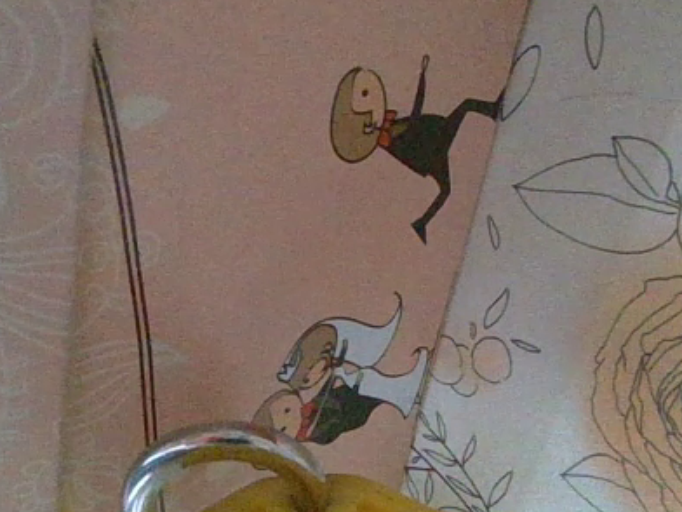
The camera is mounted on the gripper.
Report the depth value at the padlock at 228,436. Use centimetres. 8.1 cm.
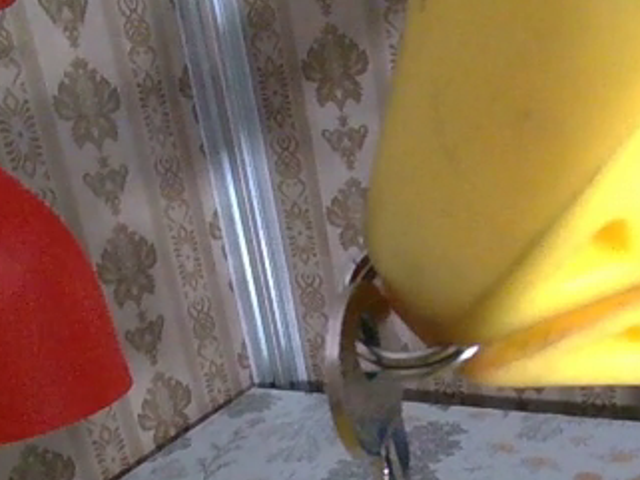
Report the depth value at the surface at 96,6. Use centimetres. 66.5 cm.
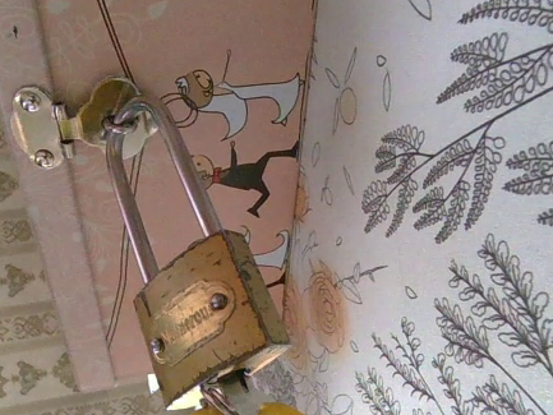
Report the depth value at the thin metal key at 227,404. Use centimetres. 8.8 cm.
